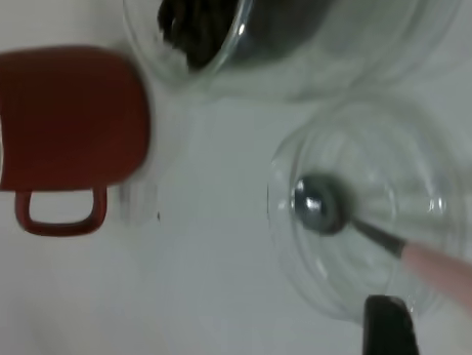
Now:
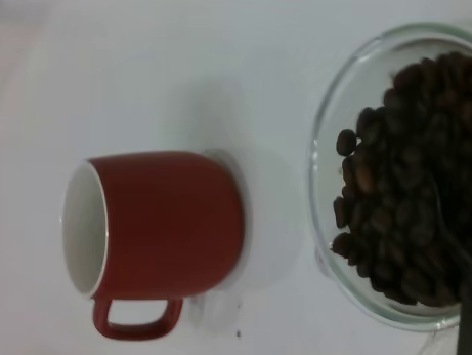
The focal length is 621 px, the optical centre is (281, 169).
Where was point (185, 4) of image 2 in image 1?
out of view
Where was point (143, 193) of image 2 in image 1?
[34, 81]
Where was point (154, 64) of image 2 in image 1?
out of view
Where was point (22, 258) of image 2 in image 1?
out of view
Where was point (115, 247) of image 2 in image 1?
[9, 133]
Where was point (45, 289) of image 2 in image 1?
[12, 233]
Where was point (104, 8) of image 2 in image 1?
out of view
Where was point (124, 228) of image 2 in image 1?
[16, 114]
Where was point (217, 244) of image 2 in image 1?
[121, 130]
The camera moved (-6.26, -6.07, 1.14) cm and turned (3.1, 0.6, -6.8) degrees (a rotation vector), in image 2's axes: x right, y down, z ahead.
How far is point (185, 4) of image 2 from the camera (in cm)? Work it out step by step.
Same point in image 1: out of view, so can't triangulate
Estimated depth ≈ 45.5 cm
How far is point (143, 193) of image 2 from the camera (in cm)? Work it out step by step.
Same point in image 1: (34, 81)
Lens distortion: small
Without the rotation = (34, 81) rotated by (-3.1, -0.6, 6.8) degrees = (38, 86)
Shift in y = 86 − 193 = -107 px
Pixels from centre = 86 − 169 = -83 px
Depth = (focal length × move down − pixels from centre × move ahead) ÷ shift = (621 × (-6.07) − (-83) × 1.14) ÷ (-107) = (-3769.47 − (-94.62)) ÷ (-107) = -3674.85 ÷ (-107) = 34.3 cm
